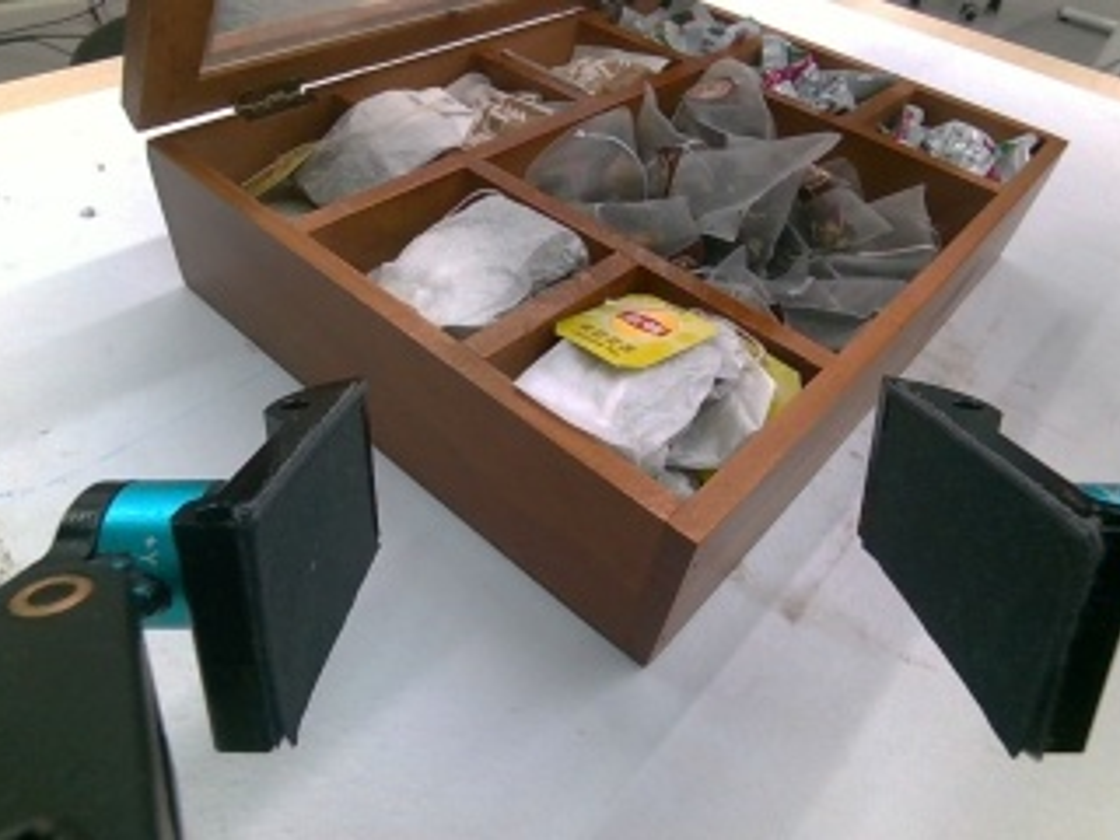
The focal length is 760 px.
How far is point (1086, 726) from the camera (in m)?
0.074
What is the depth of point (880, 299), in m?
0.216
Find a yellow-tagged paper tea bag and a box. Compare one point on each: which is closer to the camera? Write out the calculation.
Yellow-tagged paper tea bag: pixel (631, 330), depth ≈ 17.8 cm
Box: pixel (628, 547), depth ≈ 15.2 cm
Depths: 15.2 < 17.8
Closer to the camera: box
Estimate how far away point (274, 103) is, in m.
0.239
